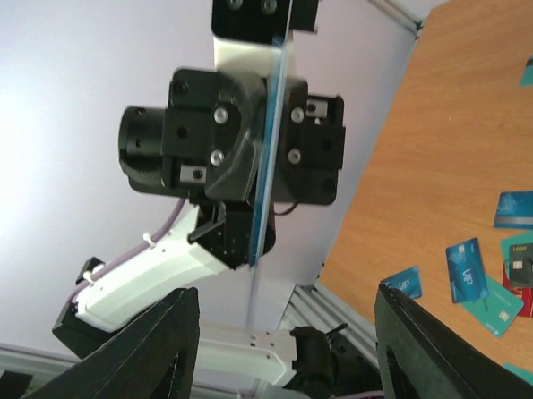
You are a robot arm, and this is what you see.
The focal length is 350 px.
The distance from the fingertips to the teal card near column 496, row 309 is 446 mm.
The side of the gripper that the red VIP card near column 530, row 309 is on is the right.
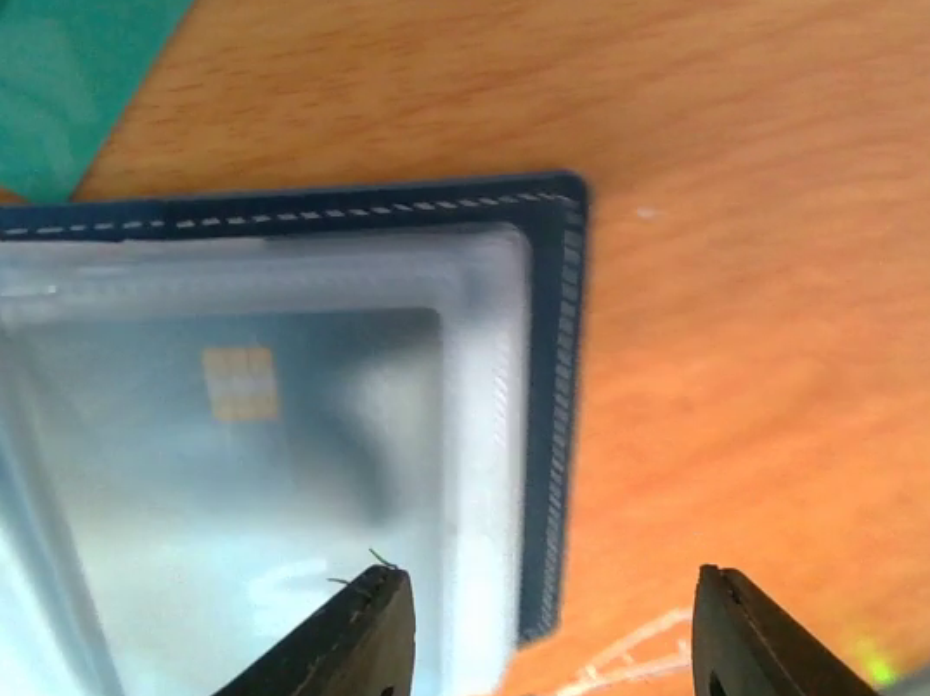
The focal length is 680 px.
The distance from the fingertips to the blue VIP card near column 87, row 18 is 90 mm.
